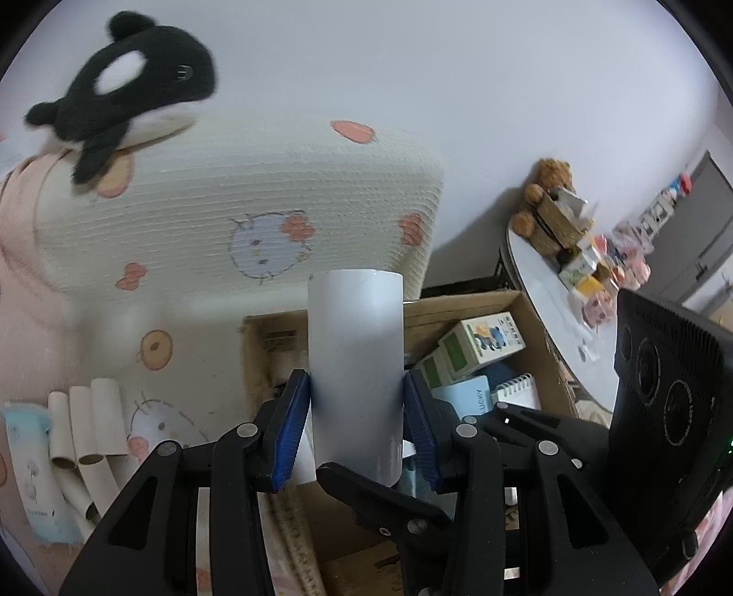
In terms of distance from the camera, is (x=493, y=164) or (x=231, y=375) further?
(x=493, y=164)

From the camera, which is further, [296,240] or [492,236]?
[492,236]

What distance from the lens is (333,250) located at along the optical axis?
0.377m

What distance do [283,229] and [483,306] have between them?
240 millimetres

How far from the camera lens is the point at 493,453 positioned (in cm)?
6.6

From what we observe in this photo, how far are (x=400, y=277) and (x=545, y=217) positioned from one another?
0.654 meters

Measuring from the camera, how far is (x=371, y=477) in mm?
107

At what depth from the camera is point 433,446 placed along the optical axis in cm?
7.4

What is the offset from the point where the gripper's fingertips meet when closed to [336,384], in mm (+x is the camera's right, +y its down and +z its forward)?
(-9, -4, -24)

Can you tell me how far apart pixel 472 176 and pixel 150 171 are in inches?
22.98

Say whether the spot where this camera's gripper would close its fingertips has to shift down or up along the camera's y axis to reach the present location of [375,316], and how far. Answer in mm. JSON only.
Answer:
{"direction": "up", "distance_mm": 30}

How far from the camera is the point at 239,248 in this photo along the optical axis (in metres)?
0.311

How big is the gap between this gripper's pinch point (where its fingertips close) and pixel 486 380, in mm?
181

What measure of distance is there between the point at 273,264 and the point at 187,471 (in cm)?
32.7

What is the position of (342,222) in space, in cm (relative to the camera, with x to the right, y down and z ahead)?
(-2.2, -10.2, 33.6)

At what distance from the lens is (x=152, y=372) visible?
11.64 inches

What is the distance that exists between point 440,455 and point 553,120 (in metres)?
0.721

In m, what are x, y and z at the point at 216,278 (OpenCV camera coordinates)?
(-0.194, -0.035, 0.340)

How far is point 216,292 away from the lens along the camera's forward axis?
364 millimetres

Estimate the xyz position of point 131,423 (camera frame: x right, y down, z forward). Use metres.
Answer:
(-0.298, 0.154, 0.250)

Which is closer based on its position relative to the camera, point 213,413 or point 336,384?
point 336,384

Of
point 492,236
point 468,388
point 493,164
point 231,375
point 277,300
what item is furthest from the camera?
point 492,236

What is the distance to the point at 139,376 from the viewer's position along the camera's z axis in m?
0.285

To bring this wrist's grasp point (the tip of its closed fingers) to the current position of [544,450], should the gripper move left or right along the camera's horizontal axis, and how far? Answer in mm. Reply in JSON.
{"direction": "right", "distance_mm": 55}

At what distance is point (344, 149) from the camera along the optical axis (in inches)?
10.40

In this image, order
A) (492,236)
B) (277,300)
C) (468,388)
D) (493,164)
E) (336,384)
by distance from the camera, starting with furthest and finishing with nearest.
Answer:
(492,236)
(493,164)
(277,300)
(468,388)
(336,384)

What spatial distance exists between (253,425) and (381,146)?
30.5 centimetres
